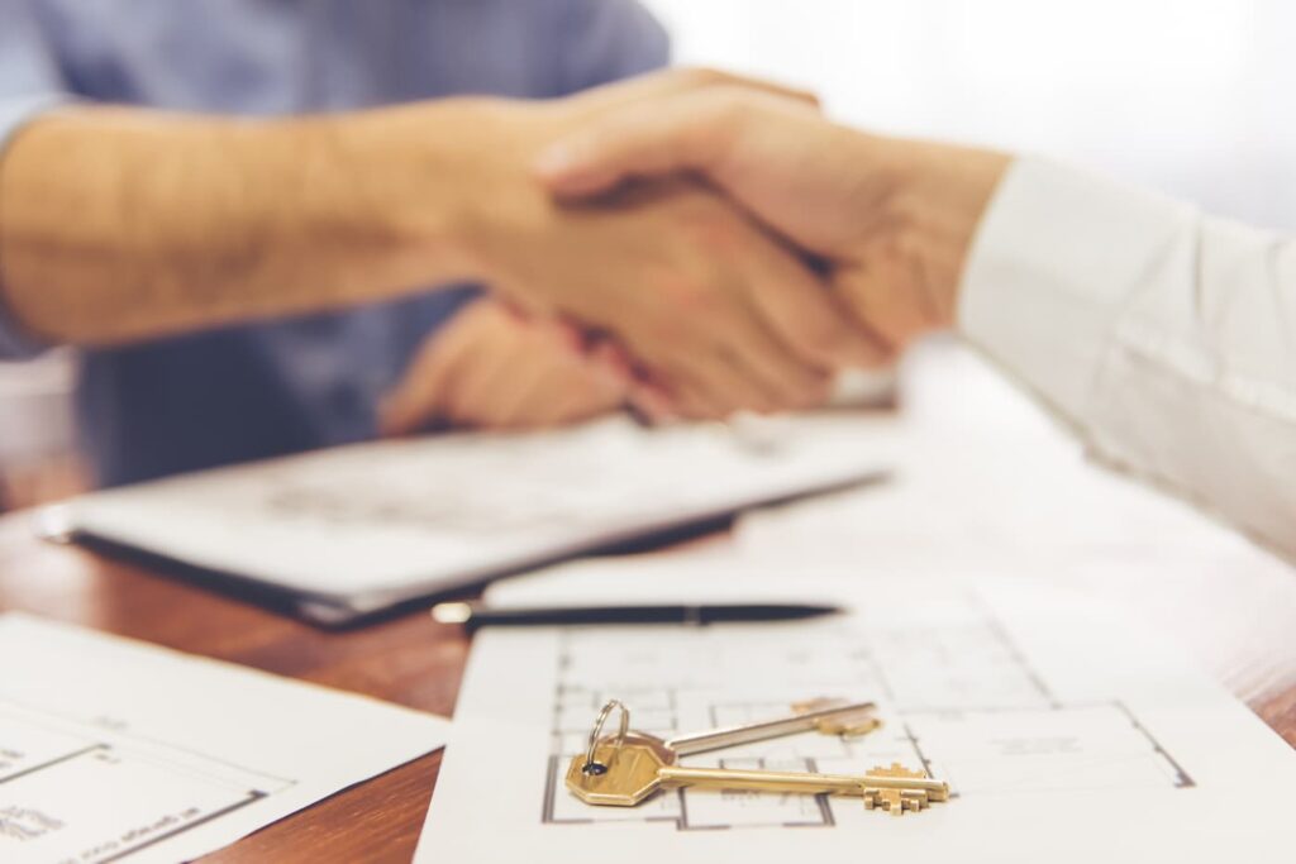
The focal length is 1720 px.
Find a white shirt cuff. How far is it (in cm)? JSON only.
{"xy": [1062, 275], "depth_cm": 60.2}
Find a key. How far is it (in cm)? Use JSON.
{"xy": [657, 774], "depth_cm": 43.4}
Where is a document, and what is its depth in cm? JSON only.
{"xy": [463, 501], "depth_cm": 70.7}
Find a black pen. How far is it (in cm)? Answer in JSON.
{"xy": [623, 614], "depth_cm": 54.5}
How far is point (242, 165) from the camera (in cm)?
73.2
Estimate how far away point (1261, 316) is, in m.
0.557
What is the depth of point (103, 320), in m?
0.765
